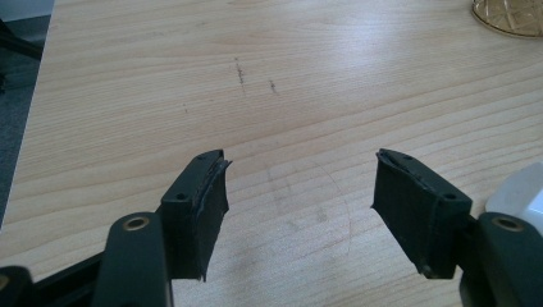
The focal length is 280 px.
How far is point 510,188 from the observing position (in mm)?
132

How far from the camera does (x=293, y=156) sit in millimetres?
171

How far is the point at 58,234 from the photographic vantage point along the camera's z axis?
0.148 m

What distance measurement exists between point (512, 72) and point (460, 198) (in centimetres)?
20.4

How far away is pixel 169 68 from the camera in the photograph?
215 millimetres

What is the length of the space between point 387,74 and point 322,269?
0.150 meters

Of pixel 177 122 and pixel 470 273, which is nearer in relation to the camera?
pixel 470 273

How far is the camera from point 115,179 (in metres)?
0.165

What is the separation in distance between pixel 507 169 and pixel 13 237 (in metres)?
0.280

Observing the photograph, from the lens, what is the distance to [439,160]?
167 mm

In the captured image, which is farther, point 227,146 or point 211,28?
point 211,28

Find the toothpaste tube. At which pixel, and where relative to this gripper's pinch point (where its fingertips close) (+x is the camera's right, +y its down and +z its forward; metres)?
[519,192], offset (0.103, 0.010, 0.012)

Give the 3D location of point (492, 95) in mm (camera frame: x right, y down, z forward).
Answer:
(156, -41, 195)

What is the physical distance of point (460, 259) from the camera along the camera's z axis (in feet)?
0.233

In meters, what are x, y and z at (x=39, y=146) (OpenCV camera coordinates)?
(-0.151, -0.005, 0.179)

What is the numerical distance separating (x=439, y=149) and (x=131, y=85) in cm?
21.8

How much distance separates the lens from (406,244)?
0.280 ft

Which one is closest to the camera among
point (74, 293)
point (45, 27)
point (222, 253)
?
point (74, 293)
